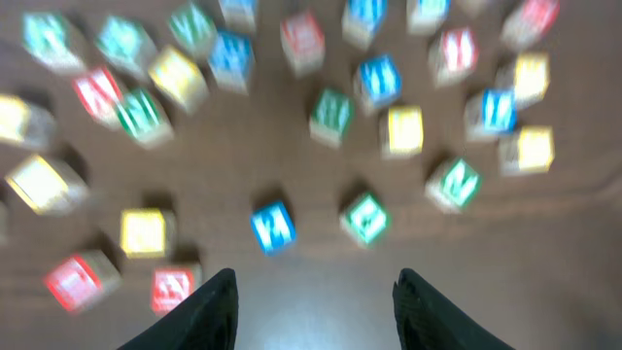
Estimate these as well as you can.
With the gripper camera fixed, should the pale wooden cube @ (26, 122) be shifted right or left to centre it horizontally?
right
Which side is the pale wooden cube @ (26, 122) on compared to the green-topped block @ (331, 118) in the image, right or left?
left
